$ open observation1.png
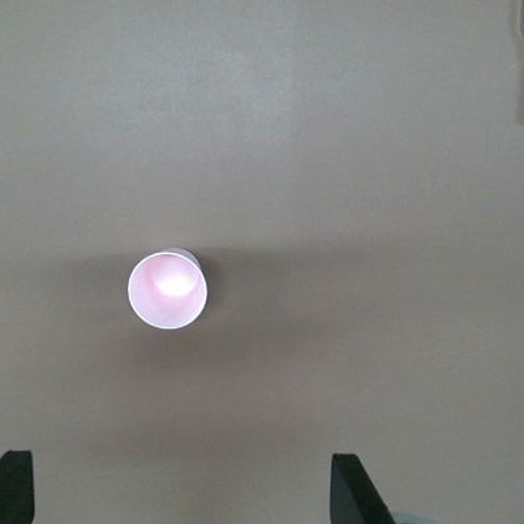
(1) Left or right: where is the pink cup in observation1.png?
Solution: Left
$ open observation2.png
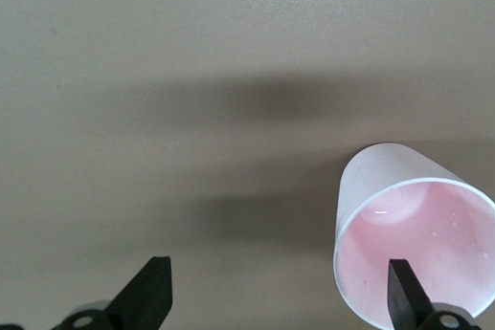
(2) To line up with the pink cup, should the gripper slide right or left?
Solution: Right
